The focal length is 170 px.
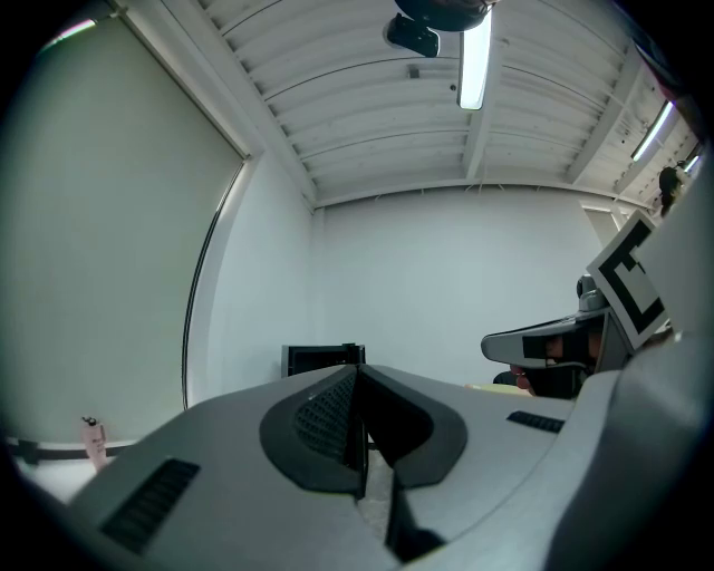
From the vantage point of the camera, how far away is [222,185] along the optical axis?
1010 millimetres

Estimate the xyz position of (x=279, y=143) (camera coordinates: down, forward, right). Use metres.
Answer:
(-1.353, 1.260, -0.747)

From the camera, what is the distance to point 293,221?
1691 millimetres

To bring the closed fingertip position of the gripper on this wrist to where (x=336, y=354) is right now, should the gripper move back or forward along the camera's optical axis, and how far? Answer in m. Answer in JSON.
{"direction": "forward", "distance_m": 0.938}

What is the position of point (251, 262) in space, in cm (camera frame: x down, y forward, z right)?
(-14.9, 109.7, -76.1)

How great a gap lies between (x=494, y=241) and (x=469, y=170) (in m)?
0.899

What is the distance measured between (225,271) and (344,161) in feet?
5.564

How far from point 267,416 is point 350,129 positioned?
2.036 m

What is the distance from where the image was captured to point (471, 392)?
2.40 inches

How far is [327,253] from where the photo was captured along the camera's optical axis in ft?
6.614

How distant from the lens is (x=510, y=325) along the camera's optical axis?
52.78 inches

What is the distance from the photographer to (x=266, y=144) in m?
1.156

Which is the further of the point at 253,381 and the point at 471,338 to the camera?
the point at 471,338

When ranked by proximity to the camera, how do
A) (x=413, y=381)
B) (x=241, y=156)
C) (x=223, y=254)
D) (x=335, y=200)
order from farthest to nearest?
1. (x=335, y=200)
2. (x=241, y=156)
3. (x=223, y=254)
4. (x=413, y=381)

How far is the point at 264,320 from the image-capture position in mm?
1178

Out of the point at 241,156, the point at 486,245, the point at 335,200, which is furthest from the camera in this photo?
the point at 335,200

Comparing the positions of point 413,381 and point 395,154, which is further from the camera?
point 395,154

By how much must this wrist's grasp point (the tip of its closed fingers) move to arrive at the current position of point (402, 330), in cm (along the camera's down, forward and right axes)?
(41.4, 148.2, 43.6)

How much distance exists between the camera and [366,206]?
2090mm

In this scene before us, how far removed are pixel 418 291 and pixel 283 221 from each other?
4.984 ft

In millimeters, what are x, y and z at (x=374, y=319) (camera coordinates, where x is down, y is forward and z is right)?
(371, 1685, 176)

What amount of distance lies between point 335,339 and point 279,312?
65.8 centimetres

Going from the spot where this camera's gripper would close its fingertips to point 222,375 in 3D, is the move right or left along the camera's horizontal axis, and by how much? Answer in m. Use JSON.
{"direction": "left", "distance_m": 0.782}

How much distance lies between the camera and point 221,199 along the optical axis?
3.356ft

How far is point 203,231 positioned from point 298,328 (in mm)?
1184

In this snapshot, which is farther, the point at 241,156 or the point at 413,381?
the point at 241,156

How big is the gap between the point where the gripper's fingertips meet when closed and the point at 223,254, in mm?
1147
